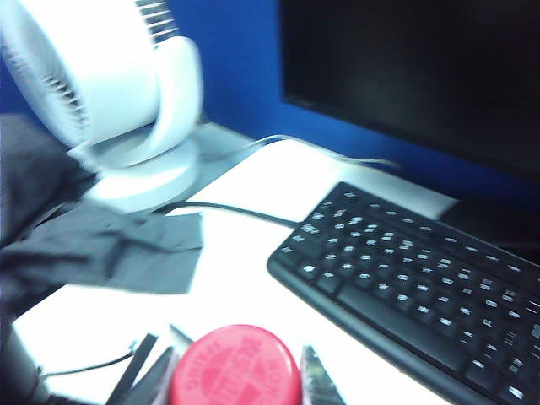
the white desk fan at (101, 93) depth along approach from the jaw tips:
14 inches
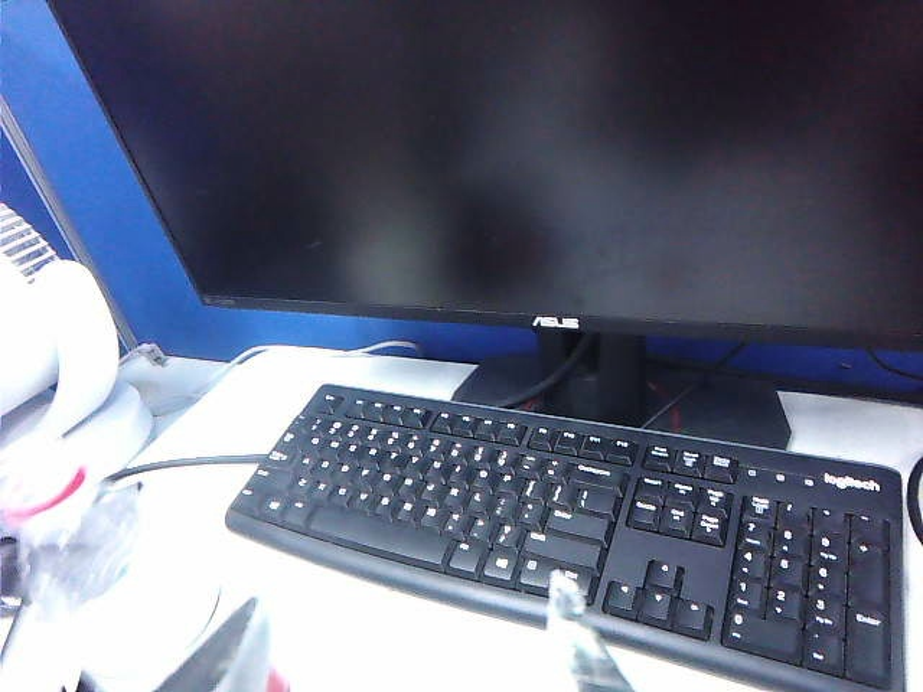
the monitor at (475, 146) depth along approach from the jaw tips:
12 inches
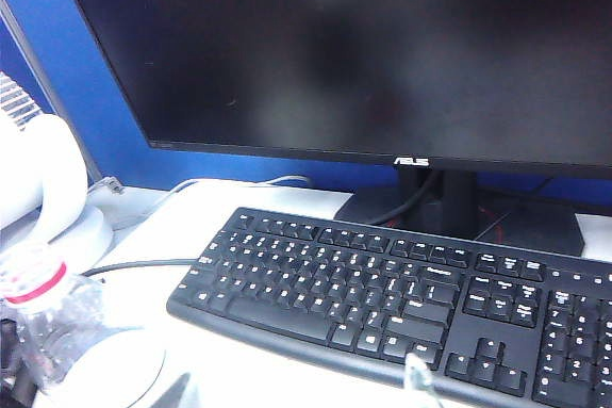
the bottle at (43, 310) depth along approach from the jaw tips:
5 inches
